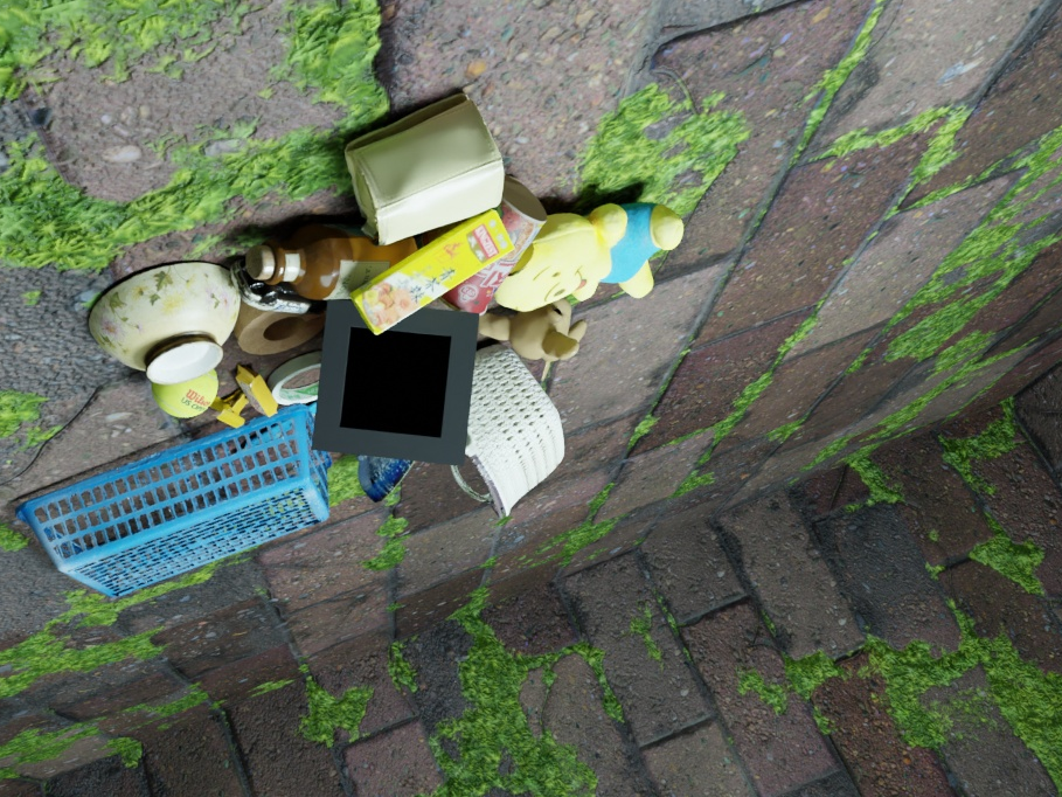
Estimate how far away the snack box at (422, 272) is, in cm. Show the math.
Endpoints: (360, 316), (504, 225)
Real size: about 15.1 cm
Size in pixels = sqrt((504 - 360)^2 + (316 - 225)^2) = 170 px
Focal length: about 1070 px
Distance from the camera = focal length * real size / size in pixels = 1070 * 15.1 / 170 = 95.0 cm
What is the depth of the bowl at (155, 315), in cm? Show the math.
Endpoints: (87, 319), (237, 319)
Real size: about 13.7 cm
Size in pixels = 237 - 87 = 150 px
Distance from the camera = focal length * real size / size in pixels = 1070 * 13.7 / 150 = 97.7 cm
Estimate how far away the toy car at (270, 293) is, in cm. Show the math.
Endpoints: (231, 261), (321, 312)
Real size: about 9.6 cm
Size in pixels = sqrt((321 - 231)^2 + (312 - 261)^2) = 103 px
Distance from the camera = focal length * real size / size in pixels = 1070 * 9.6 / 103 = 99.7 cm
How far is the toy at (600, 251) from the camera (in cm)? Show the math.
Endpoints: (495, 300), (682, 222)
Real size: about 21.3 cm
Size in pixels = sqrt((682 - 495)^2 + (300 - 222)^2) = 203 px
Distance from the camera = focal length * real size / size in pixels = 1070 * 21.3 / 203 = 112.3 cm
